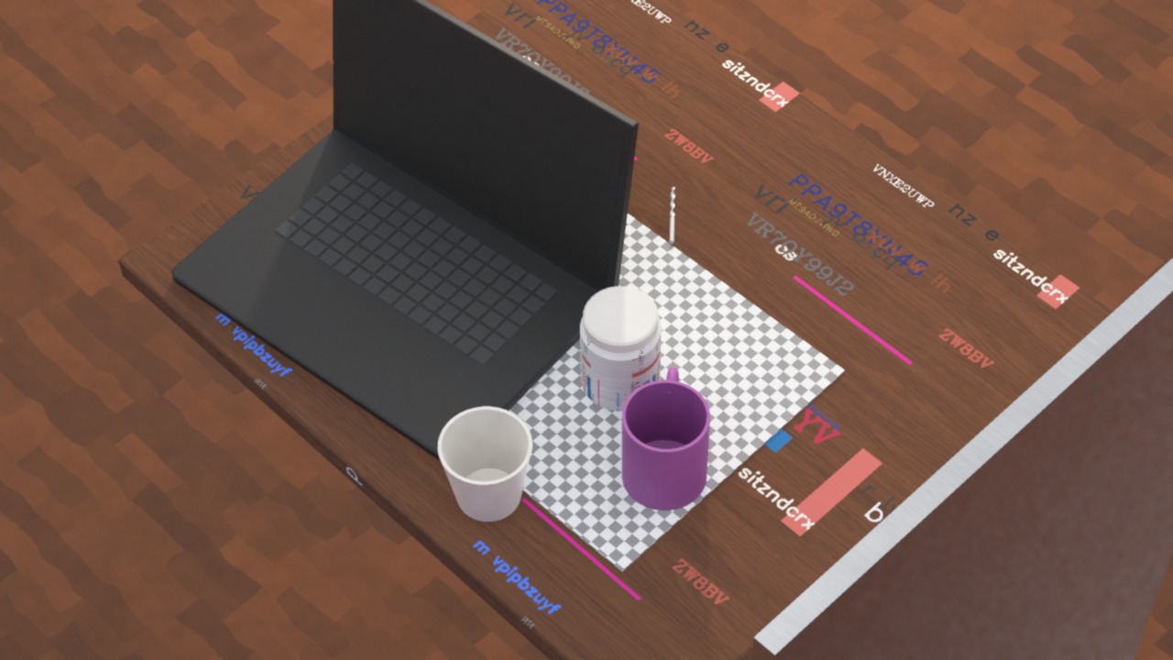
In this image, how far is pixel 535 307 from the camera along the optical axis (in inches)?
85.64

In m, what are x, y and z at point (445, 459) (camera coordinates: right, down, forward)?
(-0.123, 0.113, 2.014)

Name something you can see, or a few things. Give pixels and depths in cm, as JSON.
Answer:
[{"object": "laptop", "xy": [429, 224], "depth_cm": 224.0}]

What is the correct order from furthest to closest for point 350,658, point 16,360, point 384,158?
point 16,360 > point 350,658 > point 384,158

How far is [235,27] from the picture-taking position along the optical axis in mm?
3484

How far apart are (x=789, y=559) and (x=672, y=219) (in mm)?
396

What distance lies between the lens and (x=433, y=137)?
2219 mm

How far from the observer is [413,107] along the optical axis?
2213 mm

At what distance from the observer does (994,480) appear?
175.9 centimetres

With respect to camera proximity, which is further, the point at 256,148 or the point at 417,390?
the point at 256,148

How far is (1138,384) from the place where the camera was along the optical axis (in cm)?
189.8

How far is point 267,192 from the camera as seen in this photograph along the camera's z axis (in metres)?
2.267

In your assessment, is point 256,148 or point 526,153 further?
point 256,148

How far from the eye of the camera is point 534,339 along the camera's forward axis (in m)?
2.153

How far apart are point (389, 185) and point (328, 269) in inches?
4.66

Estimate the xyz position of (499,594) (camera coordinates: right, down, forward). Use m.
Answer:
(-0.075, 0.229, 2.002)

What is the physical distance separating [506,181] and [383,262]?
14.3 centimetres

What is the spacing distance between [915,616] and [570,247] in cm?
54.5
